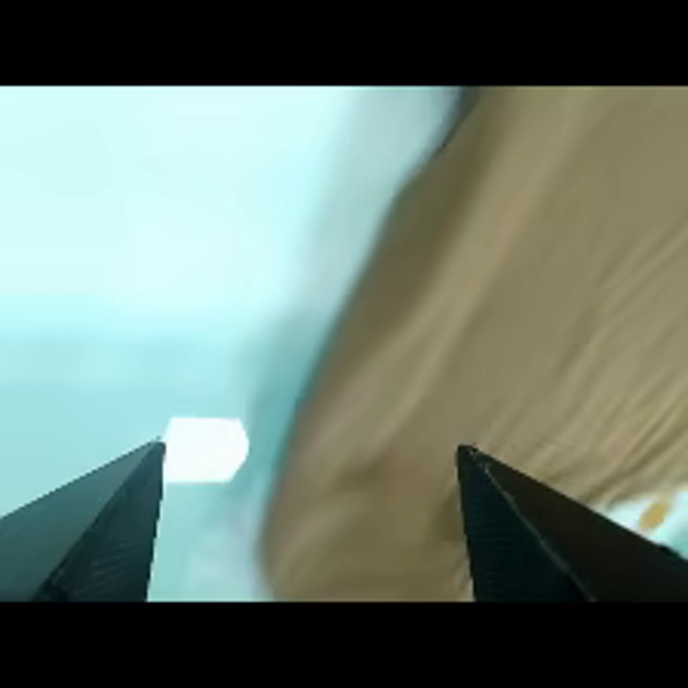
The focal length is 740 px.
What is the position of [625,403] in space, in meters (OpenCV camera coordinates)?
(0.180, 0.029, 0.437)

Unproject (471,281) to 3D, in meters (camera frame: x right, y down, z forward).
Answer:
(0.066, -0.033, 0.324)

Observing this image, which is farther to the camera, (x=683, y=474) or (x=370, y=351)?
(x=683, y=474)

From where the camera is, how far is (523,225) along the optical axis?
1.050ft

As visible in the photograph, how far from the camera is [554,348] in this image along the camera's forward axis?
0.381 m

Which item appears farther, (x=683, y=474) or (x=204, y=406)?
(x=683, y=474)

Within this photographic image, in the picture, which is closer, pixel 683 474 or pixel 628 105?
pixel 628 105

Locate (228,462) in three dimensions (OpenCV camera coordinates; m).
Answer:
(-0.039, 0.045, 0.310)

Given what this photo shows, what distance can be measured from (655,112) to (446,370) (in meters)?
0.144

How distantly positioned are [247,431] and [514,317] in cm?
14.1

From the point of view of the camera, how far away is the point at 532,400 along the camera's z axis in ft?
1.293

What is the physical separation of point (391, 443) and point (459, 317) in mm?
70

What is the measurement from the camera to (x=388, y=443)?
356 mm

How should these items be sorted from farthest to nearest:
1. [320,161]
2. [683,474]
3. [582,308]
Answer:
[683,474]
[582,308]
[320,161]

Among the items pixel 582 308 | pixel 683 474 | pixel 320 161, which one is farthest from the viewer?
pixel 683 474

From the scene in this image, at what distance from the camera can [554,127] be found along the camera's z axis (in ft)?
0.971

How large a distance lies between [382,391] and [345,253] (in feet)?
0.262

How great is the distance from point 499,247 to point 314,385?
0.328ft

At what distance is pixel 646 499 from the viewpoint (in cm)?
51.3

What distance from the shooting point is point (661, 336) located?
16.63 inches

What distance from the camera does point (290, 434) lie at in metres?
0.319

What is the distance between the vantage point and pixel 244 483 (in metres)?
0.321

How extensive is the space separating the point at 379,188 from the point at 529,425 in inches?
7.41
